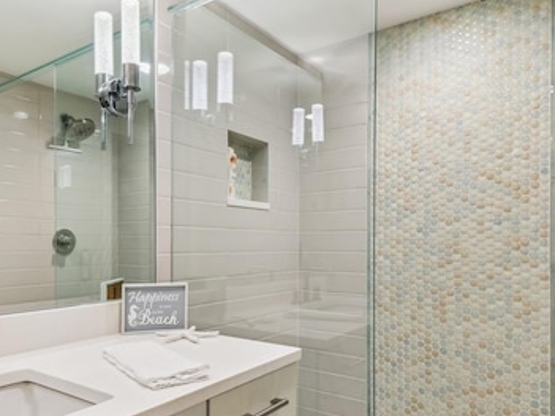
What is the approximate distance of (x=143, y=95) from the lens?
1.68 m

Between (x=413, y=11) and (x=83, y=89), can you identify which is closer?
(x=83, y=89)

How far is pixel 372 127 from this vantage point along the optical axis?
5.07 ft

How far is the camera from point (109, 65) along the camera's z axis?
4.97 ft

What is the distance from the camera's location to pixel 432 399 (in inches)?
85.5

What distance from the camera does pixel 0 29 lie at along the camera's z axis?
125 cm

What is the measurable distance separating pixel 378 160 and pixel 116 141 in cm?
144

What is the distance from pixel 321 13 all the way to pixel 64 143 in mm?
1029

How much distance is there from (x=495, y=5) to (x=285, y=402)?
6.67 feet

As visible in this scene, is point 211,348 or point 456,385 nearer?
point 211,348

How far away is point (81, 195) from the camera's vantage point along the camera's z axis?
4.78 feet

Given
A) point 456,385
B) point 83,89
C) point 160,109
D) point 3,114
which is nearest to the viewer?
point 3,114

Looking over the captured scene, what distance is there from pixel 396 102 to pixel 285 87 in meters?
0.94

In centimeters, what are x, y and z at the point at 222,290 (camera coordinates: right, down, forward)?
(-23, 34, 175)

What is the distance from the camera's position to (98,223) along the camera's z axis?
1521 millimetres

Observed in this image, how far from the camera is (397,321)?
2.31 m

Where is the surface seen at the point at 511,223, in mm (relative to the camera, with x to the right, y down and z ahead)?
(1033, 82, 2092)

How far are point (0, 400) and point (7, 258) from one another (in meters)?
0.42

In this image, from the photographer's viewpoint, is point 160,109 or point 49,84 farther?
point 160,109

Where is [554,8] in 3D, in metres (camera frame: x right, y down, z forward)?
(1.16, -0.84, 2.10)

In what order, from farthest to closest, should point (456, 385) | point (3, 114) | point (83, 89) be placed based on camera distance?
point (456, 385) → point (83, 89) → point (3, 114)

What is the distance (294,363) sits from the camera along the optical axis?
128cm

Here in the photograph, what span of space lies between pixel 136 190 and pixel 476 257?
1.58 metres
